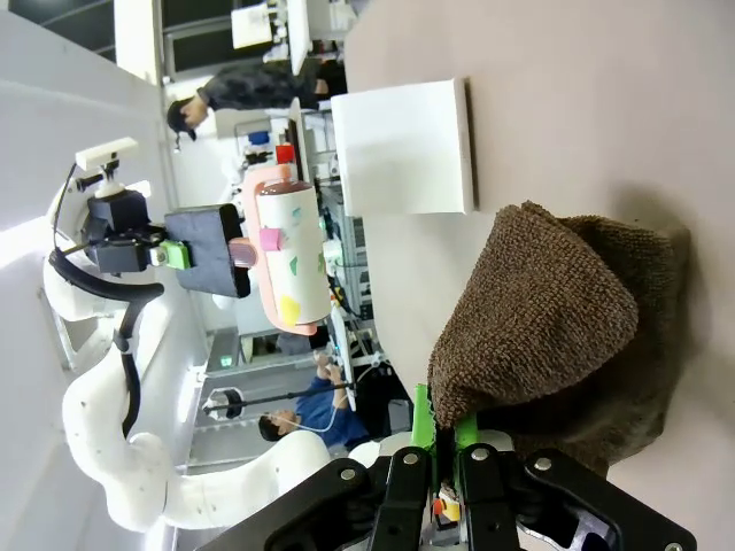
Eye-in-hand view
[INFO] the surface at (177, 86) depth estimate (m): 4.91
[INFO] the surface at (713, 194) depth estimate (m): 0.11
[INFO] the surface at (501, 330) depth estimate (m): 0.11
